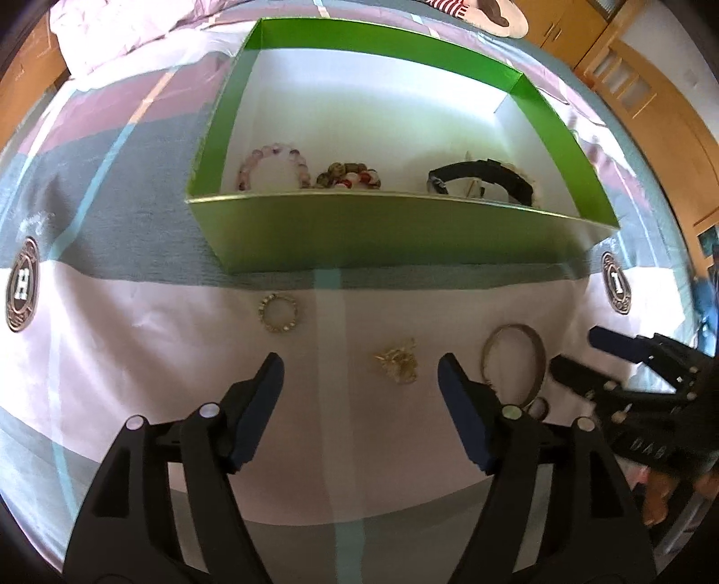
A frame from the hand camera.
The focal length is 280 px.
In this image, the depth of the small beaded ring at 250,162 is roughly 6.6 in.
